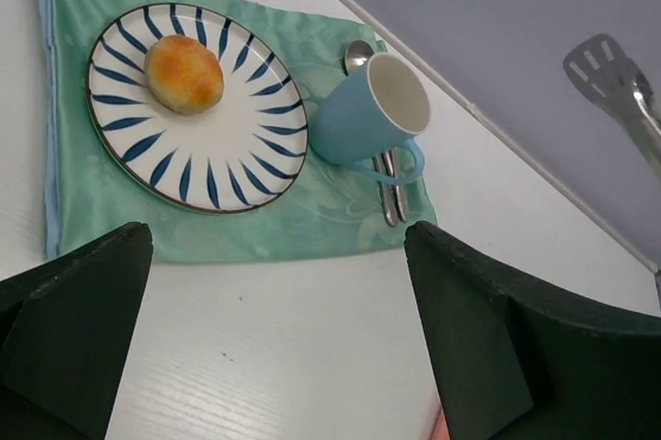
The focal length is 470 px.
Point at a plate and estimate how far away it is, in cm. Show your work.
Location: (228, 151)
Edge pixels: (106, 28), (287, 188)
Apparent span = √((287 - 106)² + (188 - 28)²) = 242 px
True span ≈ 19.8 cm
Depth = focal length · true span / apparent span = 470 · 19.8 / 242 = 38.5 cm
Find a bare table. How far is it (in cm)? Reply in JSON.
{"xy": [275, 287], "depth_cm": 38.8}
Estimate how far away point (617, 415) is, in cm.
5.8
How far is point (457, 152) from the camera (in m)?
0.622
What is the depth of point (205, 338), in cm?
33.8
